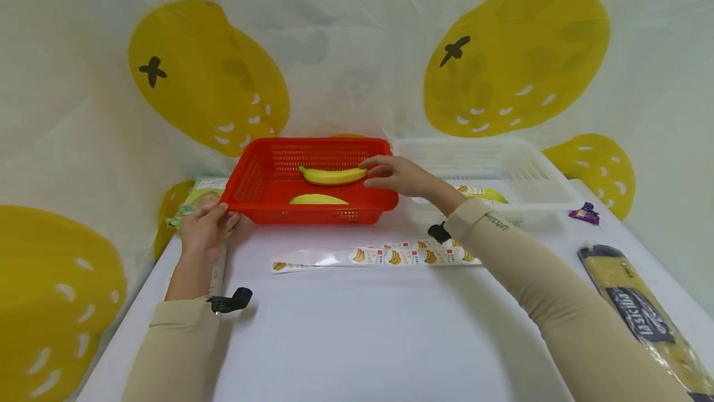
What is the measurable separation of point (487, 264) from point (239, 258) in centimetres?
44.9

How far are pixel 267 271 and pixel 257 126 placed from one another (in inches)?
15.04

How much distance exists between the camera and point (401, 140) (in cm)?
65.7

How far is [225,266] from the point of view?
519 millimetres

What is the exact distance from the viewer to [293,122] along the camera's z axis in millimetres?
637

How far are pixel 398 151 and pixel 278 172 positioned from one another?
326mm

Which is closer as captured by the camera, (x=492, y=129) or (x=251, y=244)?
(x=251, y=244)

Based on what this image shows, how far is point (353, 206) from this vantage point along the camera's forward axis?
593mm

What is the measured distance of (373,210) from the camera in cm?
58.6

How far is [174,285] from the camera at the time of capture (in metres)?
0.377

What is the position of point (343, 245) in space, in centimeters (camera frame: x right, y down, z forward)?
(-1.6, 10.5, 54.3)

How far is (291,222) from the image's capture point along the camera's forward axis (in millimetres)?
577

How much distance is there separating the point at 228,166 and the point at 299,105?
0.855ft

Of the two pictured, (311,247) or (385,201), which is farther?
(385,201)

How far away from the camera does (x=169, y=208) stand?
23.93 inches

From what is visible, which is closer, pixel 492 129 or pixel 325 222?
pixel 325 222

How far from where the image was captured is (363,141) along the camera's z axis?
2.124ft

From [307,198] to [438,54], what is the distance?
1.365ft

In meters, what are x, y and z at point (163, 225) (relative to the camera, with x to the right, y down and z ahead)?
(-0.405, 0.061, 0.563)

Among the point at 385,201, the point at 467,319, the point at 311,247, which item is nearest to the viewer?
the point at 467,319

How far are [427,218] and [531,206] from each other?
24.7cm

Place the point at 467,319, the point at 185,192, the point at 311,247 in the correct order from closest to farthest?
the point at 467,319 < the point at 311,247 < the point at 185,192

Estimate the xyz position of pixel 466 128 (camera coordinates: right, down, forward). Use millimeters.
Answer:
(284, -195, 640)
